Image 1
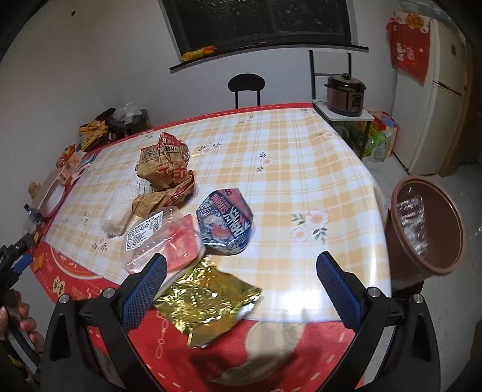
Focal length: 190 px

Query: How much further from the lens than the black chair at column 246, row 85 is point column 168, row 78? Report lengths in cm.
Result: ~19.2 centimeters
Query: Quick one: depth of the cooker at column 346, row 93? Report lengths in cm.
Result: ~87.7 centimeters
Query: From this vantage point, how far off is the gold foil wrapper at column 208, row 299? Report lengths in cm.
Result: ~22.4 centimeters
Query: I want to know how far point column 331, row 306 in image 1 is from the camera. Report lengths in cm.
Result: ~19.0 centimeters
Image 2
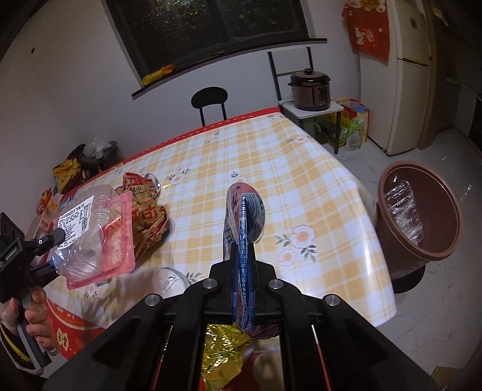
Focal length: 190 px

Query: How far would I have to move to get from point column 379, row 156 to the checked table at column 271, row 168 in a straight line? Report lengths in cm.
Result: ~143.0 centimeters
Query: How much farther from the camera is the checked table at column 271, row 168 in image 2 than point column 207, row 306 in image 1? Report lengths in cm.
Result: 16.4 centimeters
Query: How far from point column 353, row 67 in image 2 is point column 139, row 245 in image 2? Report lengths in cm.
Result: ~194.1 centimeters
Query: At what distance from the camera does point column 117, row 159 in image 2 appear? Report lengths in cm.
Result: ~127.5 centimeters
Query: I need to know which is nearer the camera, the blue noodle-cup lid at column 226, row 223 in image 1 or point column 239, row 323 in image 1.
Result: Point column 239, row 323 in image 1
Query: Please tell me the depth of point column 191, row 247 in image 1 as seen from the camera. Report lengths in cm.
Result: ~26.3 centimeters
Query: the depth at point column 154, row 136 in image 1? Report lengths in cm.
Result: ~65.3 centimeters
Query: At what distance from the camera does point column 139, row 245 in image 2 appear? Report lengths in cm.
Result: ~28.9 centimeters
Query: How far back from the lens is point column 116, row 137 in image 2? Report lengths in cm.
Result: ~123.4 centimeters
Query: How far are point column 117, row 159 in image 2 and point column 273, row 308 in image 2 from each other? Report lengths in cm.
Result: ~163.1 centimeters
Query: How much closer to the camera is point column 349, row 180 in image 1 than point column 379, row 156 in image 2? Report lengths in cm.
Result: 93.6 centimeters
